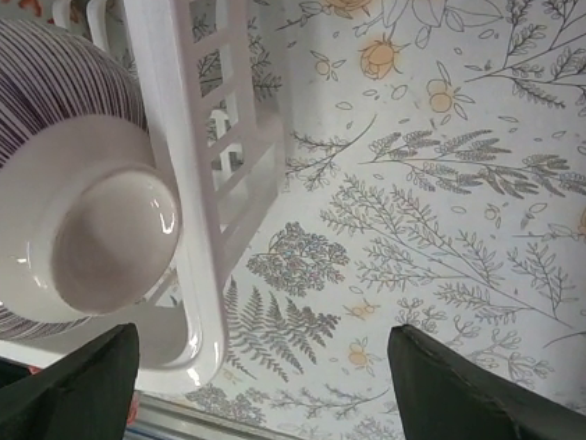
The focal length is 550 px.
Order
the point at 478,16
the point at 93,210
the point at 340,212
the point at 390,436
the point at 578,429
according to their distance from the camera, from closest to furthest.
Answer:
the point at 578,429 < the point at 93,210 < the point at 478,16 < the point at 340,212 < the point at 390,436

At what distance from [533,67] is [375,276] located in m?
0.15

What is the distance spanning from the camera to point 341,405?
42.3 cm

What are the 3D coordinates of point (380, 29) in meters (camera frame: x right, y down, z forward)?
(0.043, -0.094, 0.276)

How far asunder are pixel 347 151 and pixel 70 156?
19.0cm

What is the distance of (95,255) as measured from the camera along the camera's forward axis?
159mm

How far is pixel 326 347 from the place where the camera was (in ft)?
1.31

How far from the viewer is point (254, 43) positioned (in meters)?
0.30

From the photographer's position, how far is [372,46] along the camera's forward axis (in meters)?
0.28

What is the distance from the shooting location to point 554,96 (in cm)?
26.3

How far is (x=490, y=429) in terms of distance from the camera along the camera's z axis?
8.1 centimetres

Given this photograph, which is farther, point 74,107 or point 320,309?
point 320,309

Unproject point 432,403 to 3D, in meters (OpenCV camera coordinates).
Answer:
(0.028, 0.036, 0.108)

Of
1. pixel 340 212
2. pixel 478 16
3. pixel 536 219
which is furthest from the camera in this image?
pixel 340 212

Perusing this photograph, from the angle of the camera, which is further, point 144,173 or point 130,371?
point 144,173

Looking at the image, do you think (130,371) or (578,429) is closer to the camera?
(578,429)

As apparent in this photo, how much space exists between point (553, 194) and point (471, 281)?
0.07 m

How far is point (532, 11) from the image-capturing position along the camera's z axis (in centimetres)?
24.9

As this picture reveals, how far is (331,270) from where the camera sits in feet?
1.19

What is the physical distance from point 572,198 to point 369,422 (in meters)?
0.23

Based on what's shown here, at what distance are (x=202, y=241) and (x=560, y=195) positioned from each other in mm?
195

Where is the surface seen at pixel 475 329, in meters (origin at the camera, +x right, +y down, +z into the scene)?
(0.113, 0.068, 0.343)

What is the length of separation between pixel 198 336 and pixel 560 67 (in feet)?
0.66
